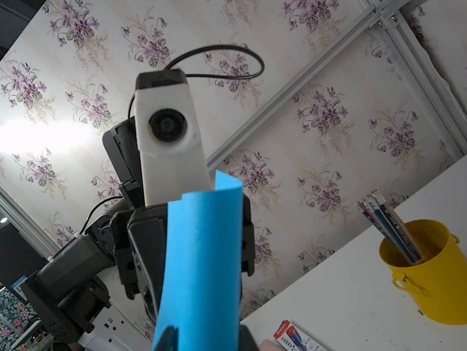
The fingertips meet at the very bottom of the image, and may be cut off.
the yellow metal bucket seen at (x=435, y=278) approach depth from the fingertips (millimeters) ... 204
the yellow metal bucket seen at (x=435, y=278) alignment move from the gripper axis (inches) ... right 12.7 and down 6.5
